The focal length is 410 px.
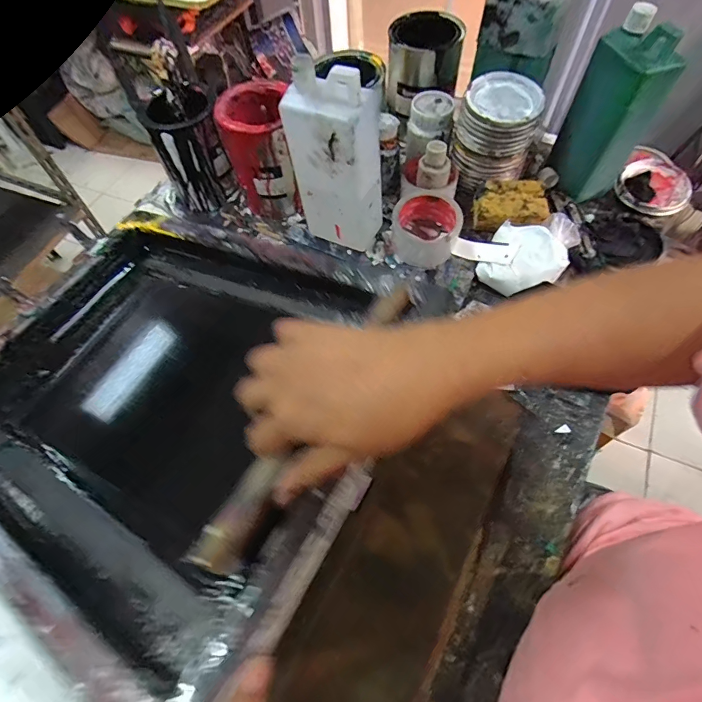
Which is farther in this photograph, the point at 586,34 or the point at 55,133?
the point at 55,133

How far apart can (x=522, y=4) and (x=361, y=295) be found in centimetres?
42.5

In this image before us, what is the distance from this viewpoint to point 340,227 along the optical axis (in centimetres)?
55.8

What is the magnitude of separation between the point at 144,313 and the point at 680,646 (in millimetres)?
581

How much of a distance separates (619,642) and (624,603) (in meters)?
0.024

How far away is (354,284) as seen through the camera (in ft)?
1.395

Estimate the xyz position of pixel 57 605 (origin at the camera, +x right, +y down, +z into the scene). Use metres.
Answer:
(-0.227, 0.197, 0.317)

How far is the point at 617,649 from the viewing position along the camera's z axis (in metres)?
0.254

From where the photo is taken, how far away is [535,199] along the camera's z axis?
57.0 centimetres

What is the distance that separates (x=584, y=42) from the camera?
4.592ft

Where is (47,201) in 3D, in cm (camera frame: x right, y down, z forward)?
(-89.3, -44.0, 120.8)

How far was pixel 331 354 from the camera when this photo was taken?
251 millimetres

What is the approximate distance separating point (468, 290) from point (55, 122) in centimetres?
253.4

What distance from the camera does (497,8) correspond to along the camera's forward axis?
0.517 m

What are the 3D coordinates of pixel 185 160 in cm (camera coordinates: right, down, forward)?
(-23.7, -27.2, 58.7)

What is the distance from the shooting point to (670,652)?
0.714ft

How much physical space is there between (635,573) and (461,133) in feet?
1.759

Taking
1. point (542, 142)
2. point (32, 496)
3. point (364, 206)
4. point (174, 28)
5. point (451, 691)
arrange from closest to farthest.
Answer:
point (451, 691) < point (32, 496) < point (364, 206) < point (542, 142) < point (174, 28)

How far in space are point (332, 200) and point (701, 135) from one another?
179.7 cm

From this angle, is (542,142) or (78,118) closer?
(542,142)

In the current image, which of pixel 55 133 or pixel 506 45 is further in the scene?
pixel 55 133

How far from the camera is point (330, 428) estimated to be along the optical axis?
23.5 centimetres

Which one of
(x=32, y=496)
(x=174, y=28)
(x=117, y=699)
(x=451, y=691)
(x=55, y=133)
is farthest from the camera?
(x=55, y=133)
